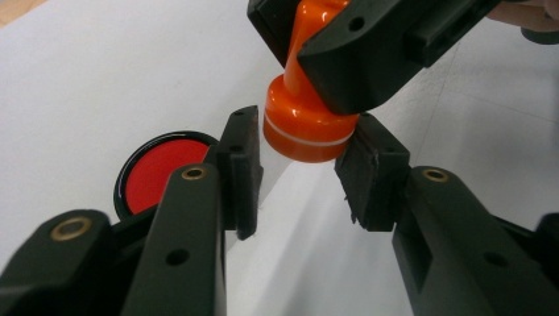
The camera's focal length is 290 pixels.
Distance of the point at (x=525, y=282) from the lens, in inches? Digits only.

1.8

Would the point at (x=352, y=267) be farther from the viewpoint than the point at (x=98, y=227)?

Yes

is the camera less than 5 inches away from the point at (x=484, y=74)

No

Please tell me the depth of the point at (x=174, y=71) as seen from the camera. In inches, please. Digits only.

9.1

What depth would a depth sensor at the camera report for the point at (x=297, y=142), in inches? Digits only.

3.0

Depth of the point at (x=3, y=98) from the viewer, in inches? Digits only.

8.9

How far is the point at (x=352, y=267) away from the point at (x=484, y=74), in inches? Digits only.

7.0

